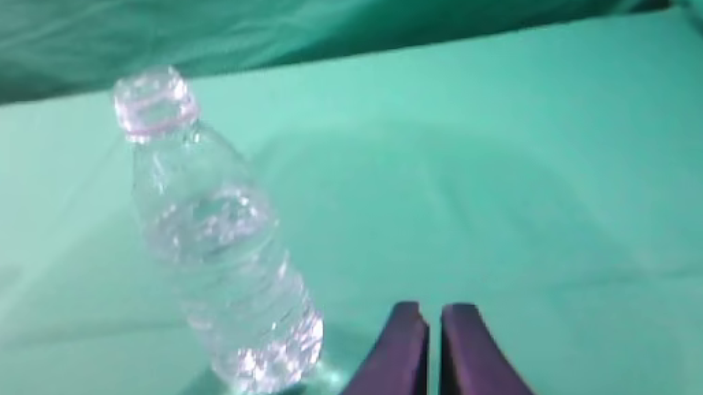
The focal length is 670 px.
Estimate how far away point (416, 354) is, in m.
0.10
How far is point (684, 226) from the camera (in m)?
0.40
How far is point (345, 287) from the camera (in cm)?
41.0
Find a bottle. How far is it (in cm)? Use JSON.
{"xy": [207, 220], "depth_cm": 28.7}
